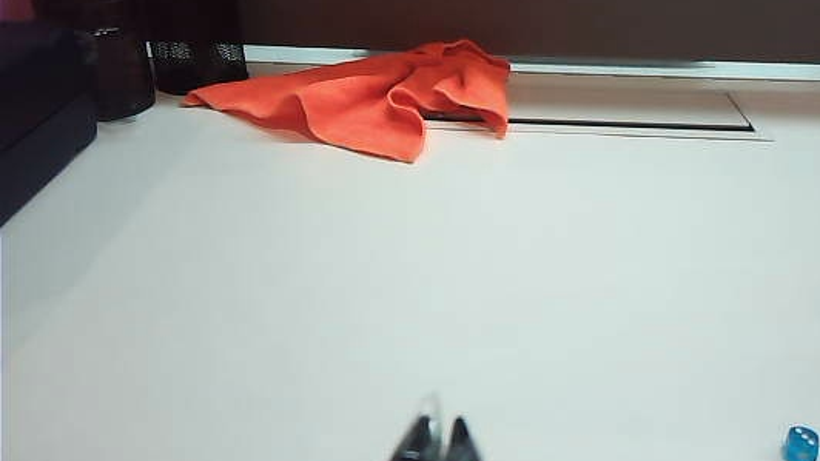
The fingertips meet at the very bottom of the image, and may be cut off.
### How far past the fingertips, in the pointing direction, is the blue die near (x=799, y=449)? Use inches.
5.3

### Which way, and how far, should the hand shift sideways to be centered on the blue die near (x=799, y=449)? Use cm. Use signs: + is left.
-12.9

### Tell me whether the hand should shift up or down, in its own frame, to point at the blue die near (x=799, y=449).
down

